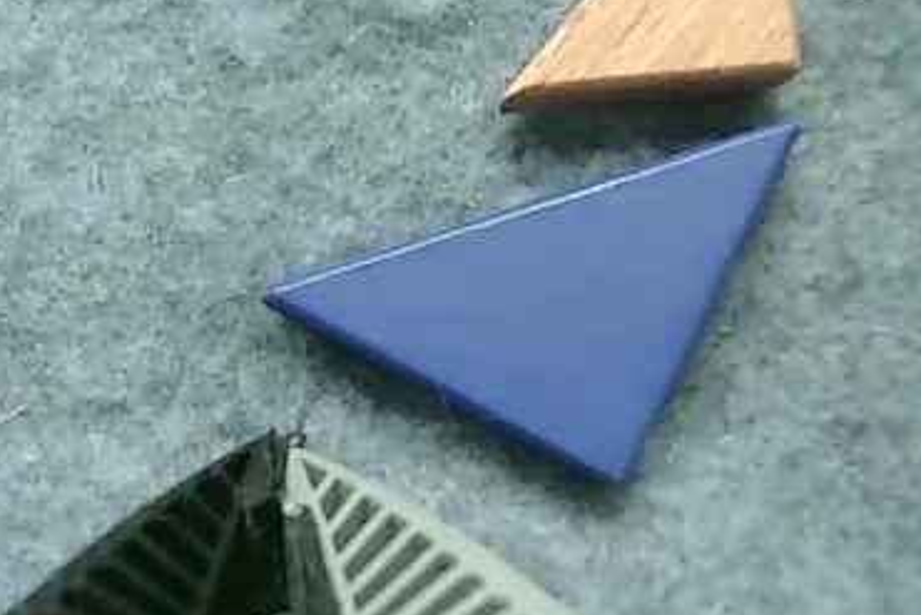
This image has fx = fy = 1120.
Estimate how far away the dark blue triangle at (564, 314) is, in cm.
12.7
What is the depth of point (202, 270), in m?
0.14
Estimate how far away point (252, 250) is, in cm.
14.3
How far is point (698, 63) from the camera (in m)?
0.13
